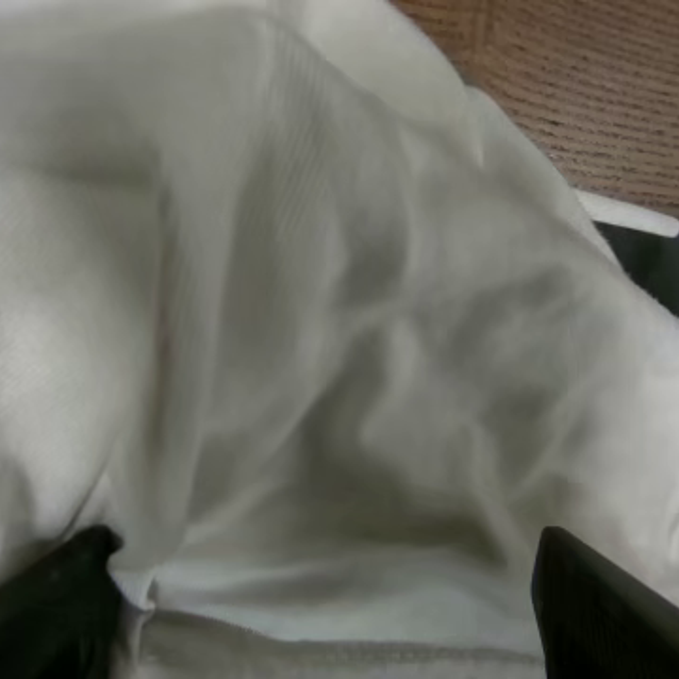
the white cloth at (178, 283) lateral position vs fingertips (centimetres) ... left: 2
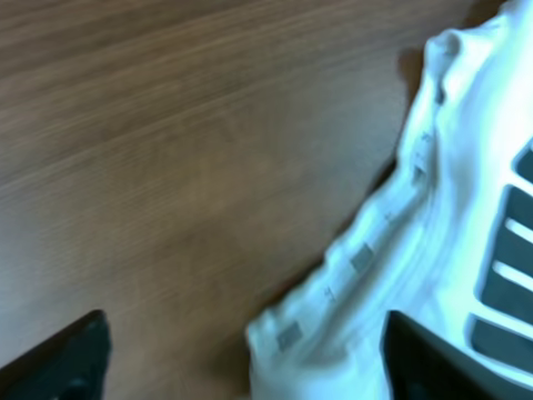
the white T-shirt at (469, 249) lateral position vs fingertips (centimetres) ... right: 13
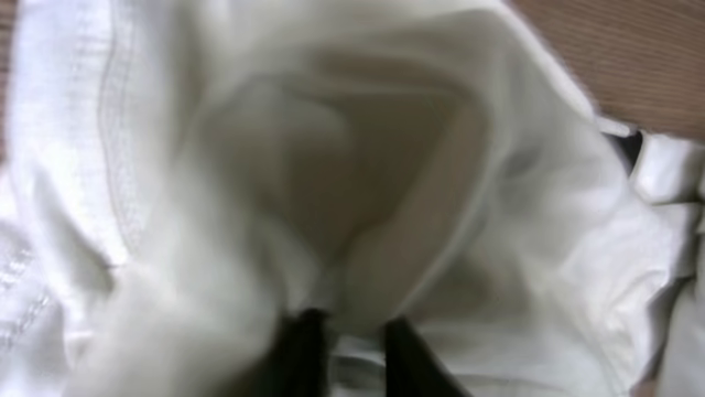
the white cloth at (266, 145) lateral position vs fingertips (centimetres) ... left: 2
